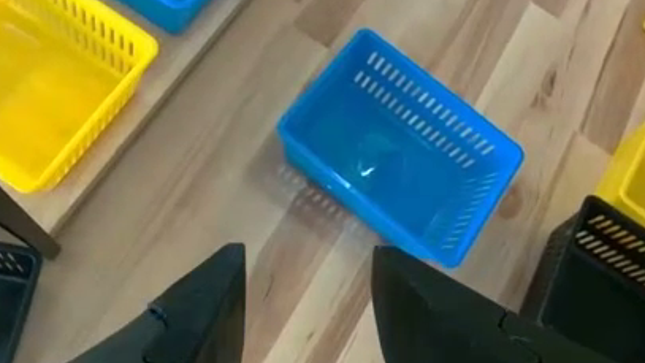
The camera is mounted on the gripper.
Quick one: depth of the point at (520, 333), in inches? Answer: 2.8 inches.
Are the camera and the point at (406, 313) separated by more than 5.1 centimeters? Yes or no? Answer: Yes.
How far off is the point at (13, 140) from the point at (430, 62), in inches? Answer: 13.5 inches.
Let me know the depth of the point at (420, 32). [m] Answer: 0.478 meters.
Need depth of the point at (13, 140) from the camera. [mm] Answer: 311 millimeters.
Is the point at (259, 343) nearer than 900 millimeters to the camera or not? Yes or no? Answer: Yes.
